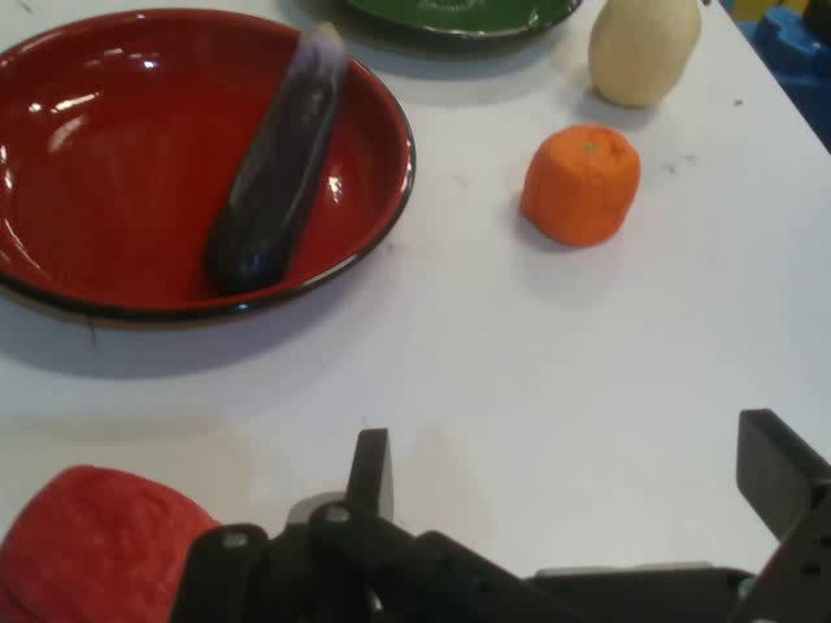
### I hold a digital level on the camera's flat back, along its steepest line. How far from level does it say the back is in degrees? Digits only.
40

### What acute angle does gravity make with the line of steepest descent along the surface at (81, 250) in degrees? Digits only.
89

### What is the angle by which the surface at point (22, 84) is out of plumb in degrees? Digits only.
18

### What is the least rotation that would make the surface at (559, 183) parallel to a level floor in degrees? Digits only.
75

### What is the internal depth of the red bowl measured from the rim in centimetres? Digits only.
3.4

